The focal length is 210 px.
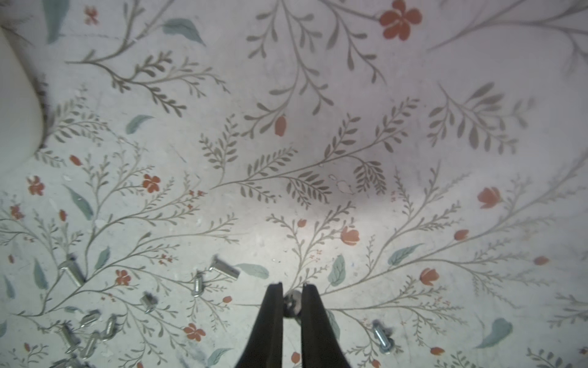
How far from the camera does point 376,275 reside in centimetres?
14.0

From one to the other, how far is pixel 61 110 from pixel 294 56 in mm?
169

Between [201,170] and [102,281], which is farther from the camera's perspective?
[102,281]

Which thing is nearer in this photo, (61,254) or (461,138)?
(461,138)

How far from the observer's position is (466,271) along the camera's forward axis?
130mm

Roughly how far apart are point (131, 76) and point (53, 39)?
0.058 meters

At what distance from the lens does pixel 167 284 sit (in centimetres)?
16.8

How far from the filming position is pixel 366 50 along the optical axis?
0.111 meters

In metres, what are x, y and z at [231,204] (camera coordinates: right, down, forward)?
(-0.042, 0.016, 0.143)

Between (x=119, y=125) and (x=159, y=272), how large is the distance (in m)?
0.108

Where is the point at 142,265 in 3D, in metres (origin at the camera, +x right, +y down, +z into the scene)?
(-0.121, 0.065, 0.167)

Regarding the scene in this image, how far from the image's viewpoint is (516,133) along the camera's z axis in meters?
0.110

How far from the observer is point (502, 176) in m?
0.115

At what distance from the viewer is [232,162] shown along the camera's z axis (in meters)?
0.136

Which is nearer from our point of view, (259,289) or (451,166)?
(451,166)

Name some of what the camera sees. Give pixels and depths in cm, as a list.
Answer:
- pale vine-printed tabletop (350, 143): 12.3 cm

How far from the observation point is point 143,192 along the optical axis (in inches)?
5.96

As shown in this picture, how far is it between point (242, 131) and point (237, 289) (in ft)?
0.367
